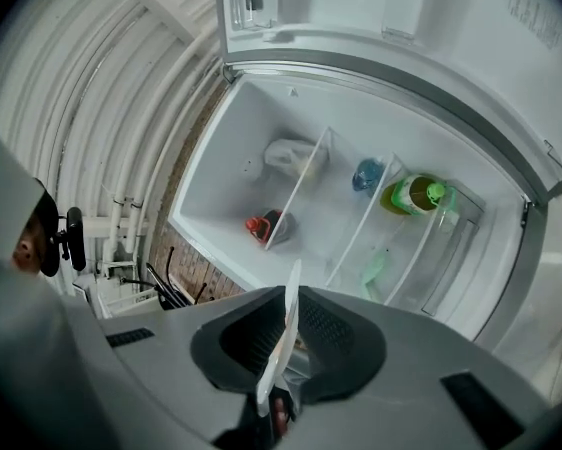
Depth estimate for the spot at pixel (336, 107), please.
About 28.0 cm.

Estimate how far from the lens the spot at pixel (250, 193) is.
About 60.4 cm.

In this picture, how far from the camera is the spot at pixel (349, 107)?
About 25.9 cm.

Please tell me the depth of the spot at pixel (410, 150) as seen from the camera.
About 26.8 cm.

Would you say the spot at pixel (408, 181) or the spot at pixel (163, 275) is farther from the camera?
The spot at pixel (163, 275).

Quick one: depth of the spot at pixel (187, 226)?
About 36.4 cm.

